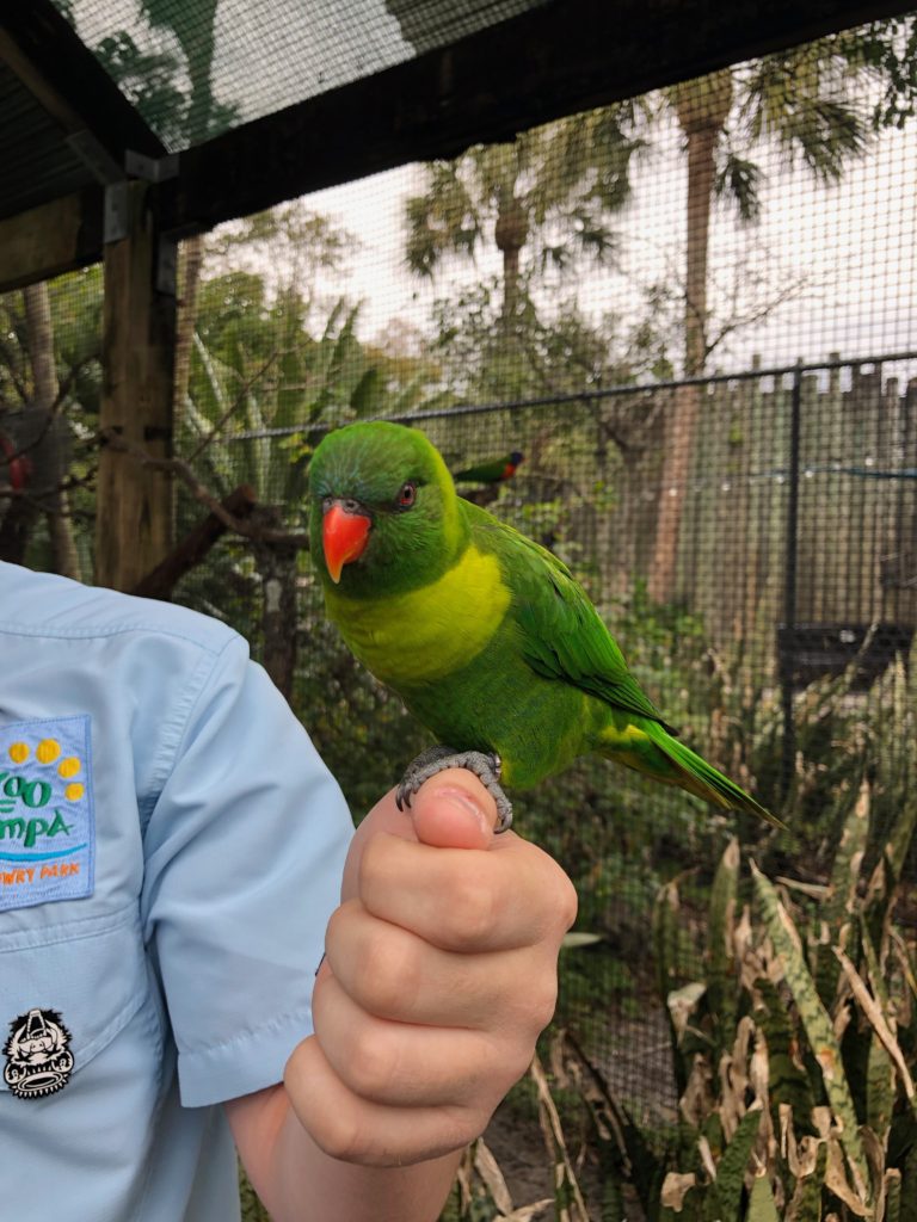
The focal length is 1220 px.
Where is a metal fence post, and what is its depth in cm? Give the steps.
Position in the image: (792, 592)
Edges: (783, 797), (799, 364)
Apparent size = √((799 − 783)² + (797 − 364)²) = 433 px
Real size ≈ 150.0 cm
Depth = focal length × real size / apparent size = 1220 × 150.0 / 433 = 422.6 cm
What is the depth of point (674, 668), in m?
5.028
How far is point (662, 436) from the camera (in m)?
4.539
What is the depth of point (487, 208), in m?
4.785
